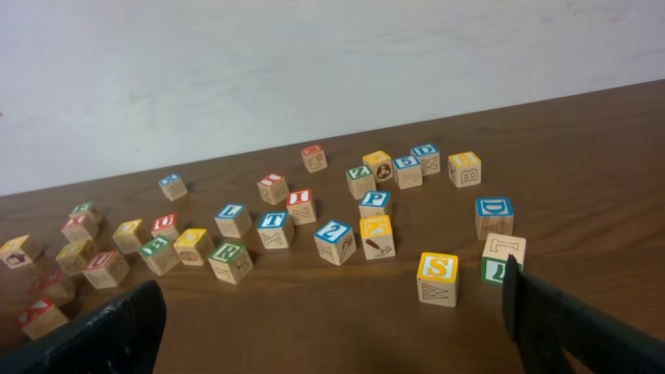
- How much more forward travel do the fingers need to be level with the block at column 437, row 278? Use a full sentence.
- Projected onto the approach axis, the distance from the fingertips to the block at column 437, row 278 comes to 14.1 centimeters.
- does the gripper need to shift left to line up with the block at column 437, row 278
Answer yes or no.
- no
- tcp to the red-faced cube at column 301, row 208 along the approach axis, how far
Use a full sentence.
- Looking down the gripper's axis, the fingertips are behind the red-faced cube at column 301, row 208 by 28.4 centimeters.
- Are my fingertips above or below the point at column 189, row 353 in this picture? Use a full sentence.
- The fingertips appear above the point at column 189, row 353 in the picture.
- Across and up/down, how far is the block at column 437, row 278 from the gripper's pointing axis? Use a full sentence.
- In the tool frame, pointing the fingers straight at the block at column 437, row 278 calls for a shift of 8.5 centimeters right and 10.7 centimeters down.
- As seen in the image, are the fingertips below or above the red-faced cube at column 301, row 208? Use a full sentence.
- The fingertips appear below the red-faced cube at column 301, row 208 in the image.
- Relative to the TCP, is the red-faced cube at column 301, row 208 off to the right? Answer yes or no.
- no
